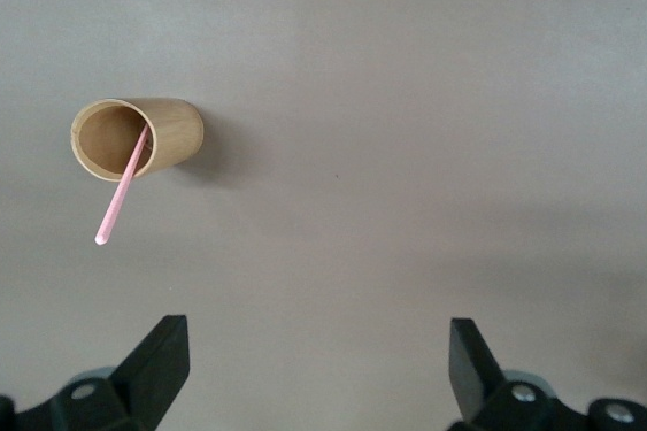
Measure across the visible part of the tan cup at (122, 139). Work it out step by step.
Actual size ≈ 13.9 cm
Edges: (71, 141), (202, 137)
Size in pixels = √((202 - 71)² + (141 - 137)²) = 131 px
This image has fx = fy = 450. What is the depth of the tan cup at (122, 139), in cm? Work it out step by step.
Depth = focal length · actual size / size in pixels = 450 · 13.9 / 131 = 47.7 cm
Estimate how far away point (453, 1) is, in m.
0.51
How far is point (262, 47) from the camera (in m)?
0.52
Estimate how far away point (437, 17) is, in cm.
51.1
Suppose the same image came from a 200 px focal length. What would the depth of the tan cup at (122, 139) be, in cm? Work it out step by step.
Depth = focal length · actual size / size in pixels = 200 · 13.9 / 131 = 21.2 cm
